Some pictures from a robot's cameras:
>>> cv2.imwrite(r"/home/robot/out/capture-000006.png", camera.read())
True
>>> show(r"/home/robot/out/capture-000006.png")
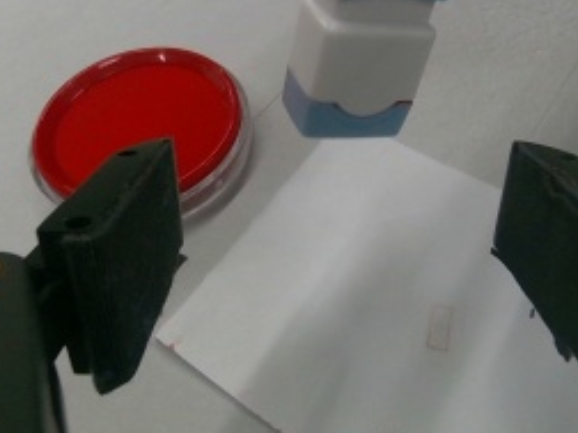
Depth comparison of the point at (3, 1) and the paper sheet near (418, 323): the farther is the point at (3, 1).
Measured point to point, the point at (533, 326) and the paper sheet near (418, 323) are 3.3 centimeters apart.
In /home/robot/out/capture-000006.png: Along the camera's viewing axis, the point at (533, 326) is 14.2 centimeters out.
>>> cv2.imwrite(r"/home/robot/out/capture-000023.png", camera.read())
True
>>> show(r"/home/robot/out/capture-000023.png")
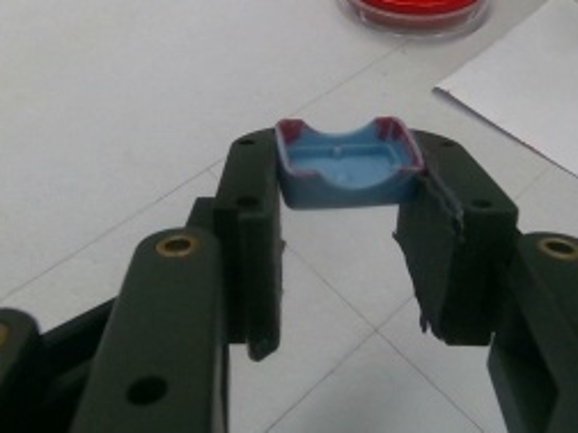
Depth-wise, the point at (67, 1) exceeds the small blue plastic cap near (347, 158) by 18.8 centimeters.
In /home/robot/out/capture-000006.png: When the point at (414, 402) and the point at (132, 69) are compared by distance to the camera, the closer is the point at (414, 402).
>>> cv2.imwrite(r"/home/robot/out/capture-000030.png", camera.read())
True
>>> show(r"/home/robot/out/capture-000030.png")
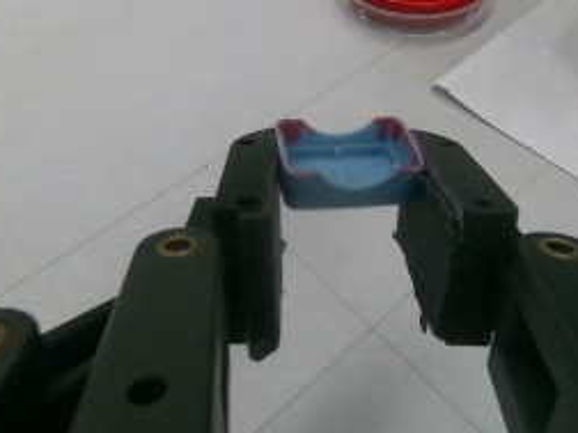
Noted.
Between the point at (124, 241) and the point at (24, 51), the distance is 13.6 centimeters.
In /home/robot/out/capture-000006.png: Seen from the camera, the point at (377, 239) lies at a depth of 16.3 centimeters.
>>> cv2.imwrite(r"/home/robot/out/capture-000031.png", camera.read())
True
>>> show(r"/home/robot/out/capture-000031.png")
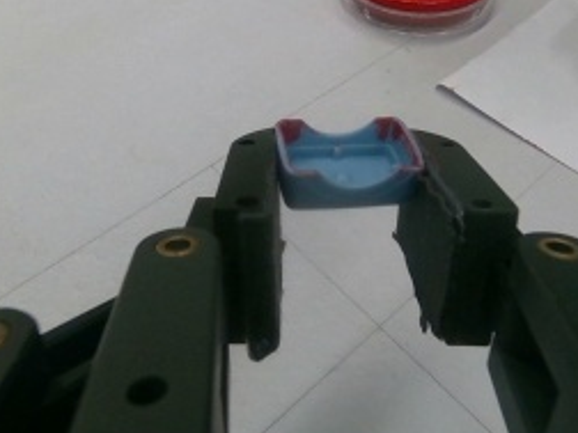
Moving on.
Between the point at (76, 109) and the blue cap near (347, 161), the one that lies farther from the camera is the point at (76, 109).
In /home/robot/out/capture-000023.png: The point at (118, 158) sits 20.6 centimeters from the camera.
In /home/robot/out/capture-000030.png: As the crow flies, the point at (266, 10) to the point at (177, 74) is 6.4 centimeters.
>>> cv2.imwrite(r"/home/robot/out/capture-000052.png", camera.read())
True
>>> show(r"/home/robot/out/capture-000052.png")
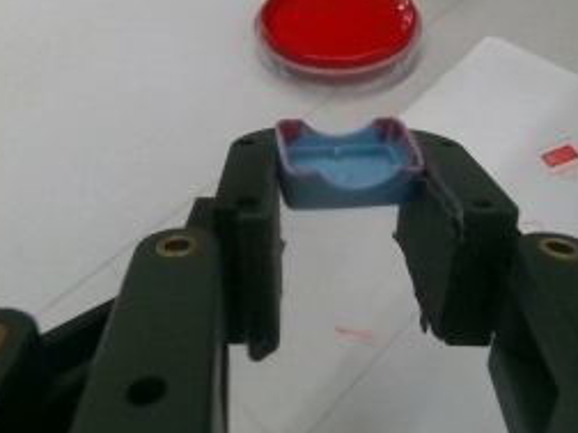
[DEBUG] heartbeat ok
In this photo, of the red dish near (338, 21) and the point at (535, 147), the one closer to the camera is the point at (535, 147).
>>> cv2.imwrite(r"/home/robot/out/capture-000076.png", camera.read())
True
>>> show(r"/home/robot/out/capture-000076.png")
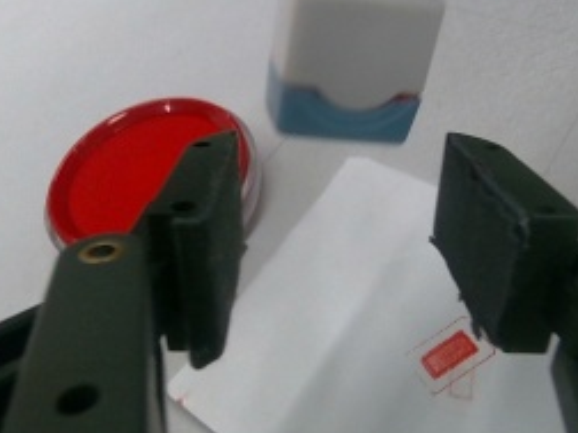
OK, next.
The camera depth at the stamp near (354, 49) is 8.0 centimeters.
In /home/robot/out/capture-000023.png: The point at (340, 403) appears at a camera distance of 14.3 centimeters.
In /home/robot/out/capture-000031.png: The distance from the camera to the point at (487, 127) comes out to 20.4 centimeters.
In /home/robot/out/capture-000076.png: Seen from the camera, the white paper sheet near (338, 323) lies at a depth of 14.9 centimeters.
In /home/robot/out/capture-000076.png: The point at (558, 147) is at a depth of 17.1 centimeters.
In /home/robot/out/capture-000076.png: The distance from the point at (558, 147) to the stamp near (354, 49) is 12.4 centimeters.
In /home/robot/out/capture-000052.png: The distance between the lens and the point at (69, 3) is 28.6 centimeters.
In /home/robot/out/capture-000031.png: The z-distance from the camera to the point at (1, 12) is 27.4 centimeters.
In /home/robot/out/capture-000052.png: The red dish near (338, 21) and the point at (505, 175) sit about 10.9 centimeters from each other.
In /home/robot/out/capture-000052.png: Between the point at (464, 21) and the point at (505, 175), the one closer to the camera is the point at (505, 175).
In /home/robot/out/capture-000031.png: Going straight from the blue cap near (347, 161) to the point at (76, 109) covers 17.7 centimeters.
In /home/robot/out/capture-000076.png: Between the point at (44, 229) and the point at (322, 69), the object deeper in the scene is the point at (44, 229).
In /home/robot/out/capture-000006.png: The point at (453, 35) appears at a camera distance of 21.3 centimeters.
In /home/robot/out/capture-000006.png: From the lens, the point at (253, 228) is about 16.9 centimeters away.
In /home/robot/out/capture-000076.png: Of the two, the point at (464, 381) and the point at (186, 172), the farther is the point at (464, 381).
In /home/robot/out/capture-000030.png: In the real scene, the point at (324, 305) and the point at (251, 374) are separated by 3.2 centimeters, point to point.
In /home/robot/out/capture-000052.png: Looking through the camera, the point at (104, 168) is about 20.8 centimeters away.
